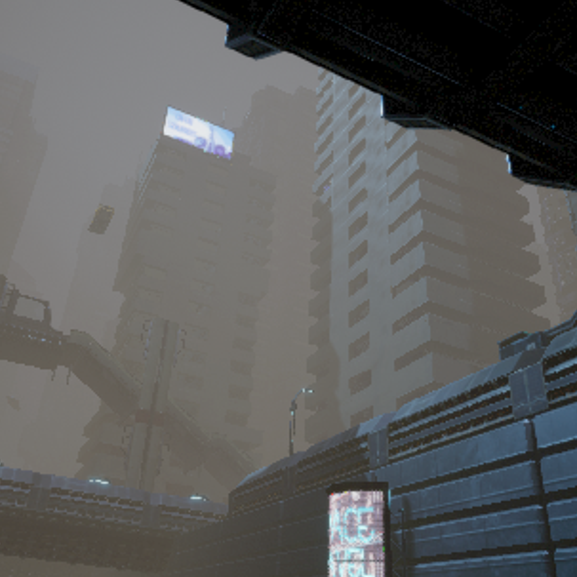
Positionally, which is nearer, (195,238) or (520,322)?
(520,322)

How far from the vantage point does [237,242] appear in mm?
76951

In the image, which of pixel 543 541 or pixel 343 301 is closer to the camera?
pixel 543 541

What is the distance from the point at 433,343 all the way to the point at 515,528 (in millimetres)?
28850

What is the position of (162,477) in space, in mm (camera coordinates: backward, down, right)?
(-58173, 18333, -12262)

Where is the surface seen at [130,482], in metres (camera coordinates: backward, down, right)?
(-43.49, 14.16, -11.55)

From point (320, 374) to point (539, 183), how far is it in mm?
50105

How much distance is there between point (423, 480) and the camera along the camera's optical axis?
16.5m

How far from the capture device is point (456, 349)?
42.4 metres

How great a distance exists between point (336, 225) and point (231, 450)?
23413mm

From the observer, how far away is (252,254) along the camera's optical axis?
77445 mm

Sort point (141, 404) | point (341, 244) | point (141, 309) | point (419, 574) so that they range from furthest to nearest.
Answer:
point (141, 309)
point (341, 244)
point (141, 404)
point (419, 574)

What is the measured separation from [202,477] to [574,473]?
51.8 m

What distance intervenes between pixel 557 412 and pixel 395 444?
6152 millimetres

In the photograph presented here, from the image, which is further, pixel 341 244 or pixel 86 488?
pixel 341 244

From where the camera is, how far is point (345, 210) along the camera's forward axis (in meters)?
58.4

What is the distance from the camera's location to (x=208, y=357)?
6789 cm

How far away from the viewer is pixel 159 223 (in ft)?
239

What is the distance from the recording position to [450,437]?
54.3 feet

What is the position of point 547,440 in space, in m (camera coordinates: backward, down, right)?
(-13.36, 3.30, 5.57)

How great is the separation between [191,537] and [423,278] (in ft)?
78.3

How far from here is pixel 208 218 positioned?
251 ft

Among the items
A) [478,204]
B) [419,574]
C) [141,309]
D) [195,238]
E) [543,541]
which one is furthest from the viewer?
[195,238]
